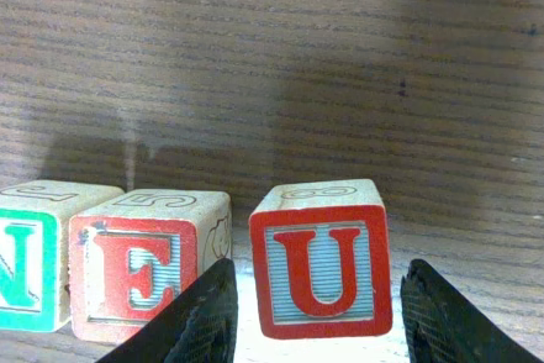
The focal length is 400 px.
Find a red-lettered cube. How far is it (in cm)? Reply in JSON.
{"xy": [317, 220], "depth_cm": 8.6}
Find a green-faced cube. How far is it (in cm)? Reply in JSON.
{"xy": [1, 226], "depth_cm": 9.1}
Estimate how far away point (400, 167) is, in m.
0.115
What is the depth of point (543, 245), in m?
0.114
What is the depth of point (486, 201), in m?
0.114
